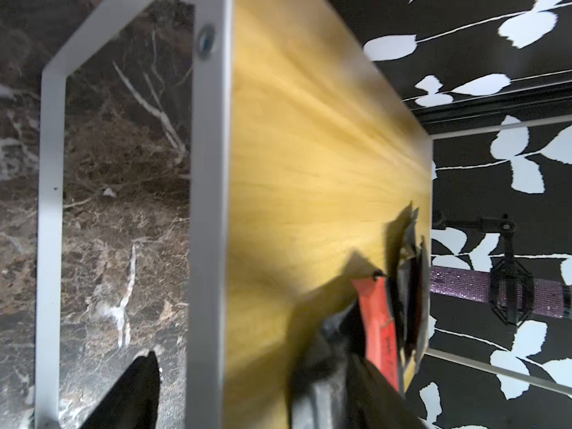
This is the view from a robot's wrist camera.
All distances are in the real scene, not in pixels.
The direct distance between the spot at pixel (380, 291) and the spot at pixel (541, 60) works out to 65.4 centimetres.
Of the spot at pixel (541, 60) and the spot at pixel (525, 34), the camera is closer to the spot at pixel (525, 34).
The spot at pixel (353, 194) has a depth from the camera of 12.9 centimetres.
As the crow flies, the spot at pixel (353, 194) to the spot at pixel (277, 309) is 6.6 centimetres.
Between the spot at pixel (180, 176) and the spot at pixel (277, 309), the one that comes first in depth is the spot at pixel (277, 309).
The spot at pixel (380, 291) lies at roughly 12.9 centimetres from the camera.
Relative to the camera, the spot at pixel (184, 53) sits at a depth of 23.9 centimetres.
